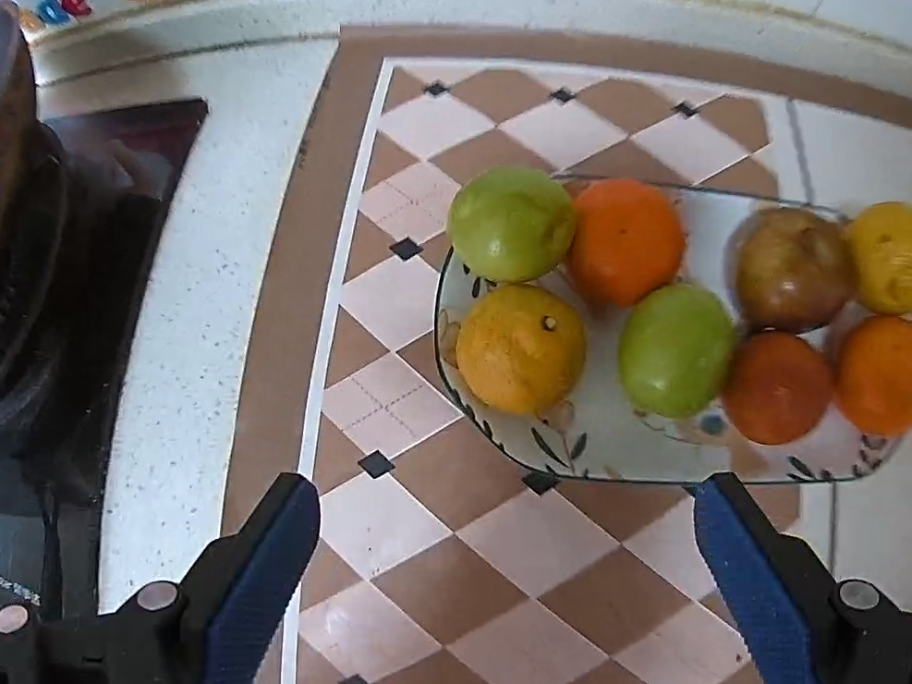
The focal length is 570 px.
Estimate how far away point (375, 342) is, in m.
0.30
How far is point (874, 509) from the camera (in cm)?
26.4
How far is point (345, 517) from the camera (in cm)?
26.9
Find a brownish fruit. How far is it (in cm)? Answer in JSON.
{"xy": [795, 265], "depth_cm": 24.3}
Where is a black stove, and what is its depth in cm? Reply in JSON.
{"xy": [81, 252], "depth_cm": 31.3}
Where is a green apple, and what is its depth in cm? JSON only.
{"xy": [512, 224], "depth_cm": 23.6}
